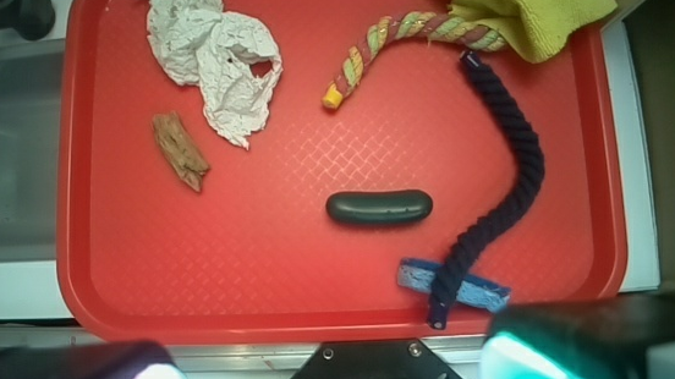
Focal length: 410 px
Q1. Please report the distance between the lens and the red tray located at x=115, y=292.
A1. 29.0 centimeters.

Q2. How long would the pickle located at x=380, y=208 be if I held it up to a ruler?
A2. 7.4 centimeters.

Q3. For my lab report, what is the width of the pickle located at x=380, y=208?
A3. 2.3 centimeters.

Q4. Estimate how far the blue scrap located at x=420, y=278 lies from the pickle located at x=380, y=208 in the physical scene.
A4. 5.5 centimeters.

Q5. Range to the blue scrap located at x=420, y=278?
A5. 27.8 centimeters.

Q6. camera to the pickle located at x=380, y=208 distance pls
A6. 28.2 centimeters.

